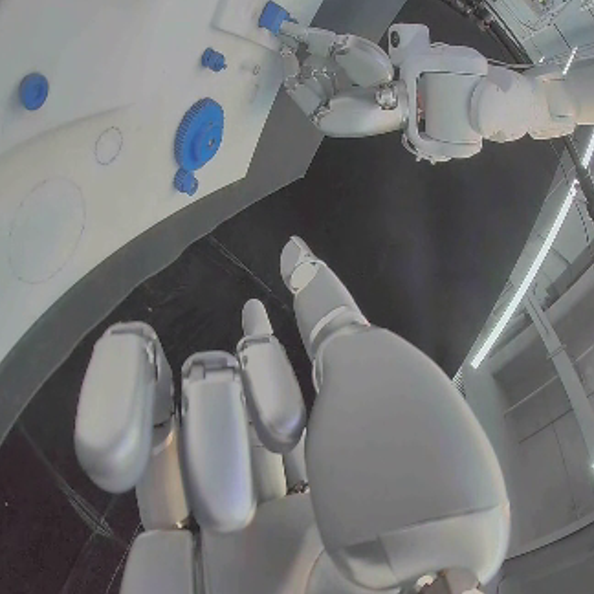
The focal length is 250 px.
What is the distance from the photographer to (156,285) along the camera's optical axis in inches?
26.38

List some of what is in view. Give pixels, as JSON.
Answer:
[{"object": "board", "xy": [63, 145]}]

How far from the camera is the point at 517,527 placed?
3.627 ft

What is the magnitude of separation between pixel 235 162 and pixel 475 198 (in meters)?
0.88

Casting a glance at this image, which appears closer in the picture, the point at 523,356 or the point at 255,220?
the point at 255,220

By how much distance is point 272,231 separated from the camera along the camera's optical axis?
0.88 metres

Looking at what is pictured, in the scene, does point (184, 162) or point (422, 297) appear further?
point (422, 297)

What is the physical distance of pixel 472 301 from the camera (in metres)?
0.93

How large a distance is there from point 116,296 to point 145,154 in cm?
13.0

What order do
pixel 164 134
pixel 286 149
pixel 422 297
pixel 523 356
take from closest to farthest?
pixel 164 134
pixel 286 149
pixel 422 297
pixel 523 356

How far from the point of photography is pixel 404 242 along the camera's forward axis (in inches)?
34.05

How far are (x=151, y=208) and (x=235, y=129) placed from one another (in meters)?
0.13

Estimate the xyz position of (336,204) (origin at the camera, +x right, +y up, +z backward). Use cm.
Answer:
(13.2, 26.0, -83.9)

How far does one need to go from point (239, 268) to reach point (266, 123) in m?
0.55

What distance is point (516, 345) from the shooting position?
2099 millimetres

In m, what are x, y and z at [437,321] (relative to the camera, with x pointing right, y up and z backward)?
(0.617, -0.075, -0.974)

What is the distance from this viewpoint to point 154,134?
178mm

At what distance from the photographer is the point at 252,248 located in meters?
0.90
